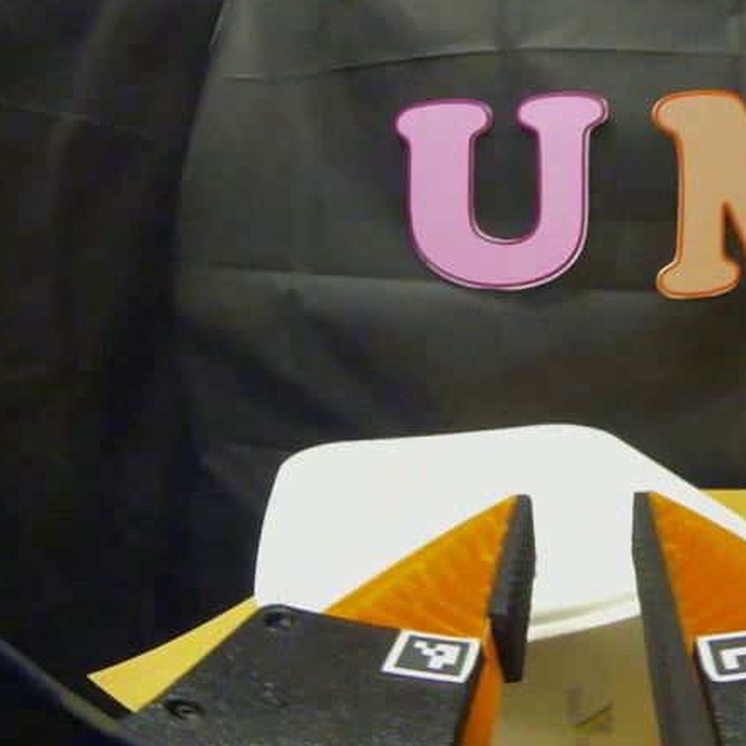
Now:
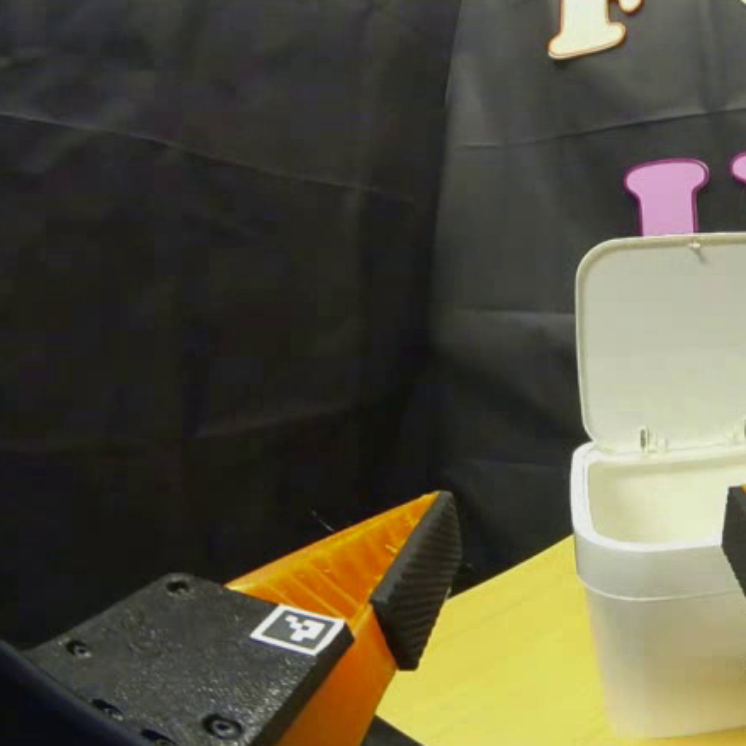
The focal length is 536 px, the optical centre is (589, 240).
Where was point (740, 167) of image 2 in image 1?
[528, 112]
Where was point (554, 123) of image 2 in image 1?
[328, 55]
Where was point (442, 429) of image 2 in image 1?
[191, 405]
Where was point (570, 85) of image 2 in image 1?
[352, 14]
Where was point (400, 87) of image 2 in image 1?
[171, 6]
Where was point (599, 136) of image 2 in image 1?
[374, 71]
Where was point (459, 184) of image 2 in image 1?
[216, 121]
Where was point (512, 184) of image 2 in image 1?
[271, 123]
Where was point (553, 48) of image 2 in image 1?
out of view
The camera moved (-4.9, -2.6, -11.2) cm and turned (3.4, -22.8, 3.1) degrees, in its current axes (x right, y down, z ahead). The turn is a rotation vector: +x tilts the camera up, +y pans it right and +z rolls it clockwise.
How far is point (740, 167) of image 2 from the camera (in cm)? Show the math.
Match in image 1: (528, 112)
Lens distortion: too large to triangulate
Depth by eye ~ 81.1 cm
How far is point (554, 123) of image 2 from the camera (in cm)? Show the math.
Match in image 1: (328, 55)
Lens distortion: too large to triangulate
Depth by eye ~ 100.7 cm
